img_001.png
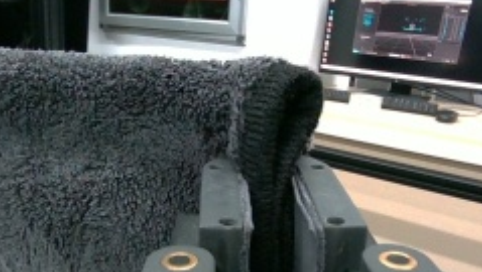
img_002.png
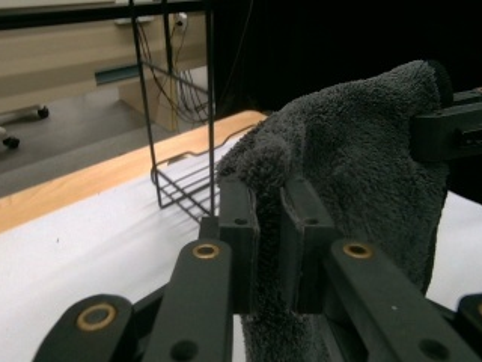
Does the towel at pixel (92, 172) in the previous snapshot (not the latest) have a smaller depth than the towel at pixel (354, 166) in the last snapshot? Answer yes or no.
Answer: yes
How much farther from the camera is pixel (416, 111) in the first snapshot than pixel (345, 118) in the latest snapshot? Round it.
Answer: 4 ft
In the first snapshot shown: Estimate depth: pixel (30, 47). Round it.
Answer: 5 ft
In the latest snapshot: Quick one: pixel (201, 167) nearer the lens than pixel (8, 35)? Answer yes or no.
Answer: yes
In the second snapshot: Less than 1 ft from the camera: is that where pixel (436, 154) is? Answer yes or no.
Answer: yes
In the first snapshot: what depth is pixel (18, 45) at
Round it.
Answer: 5 ft
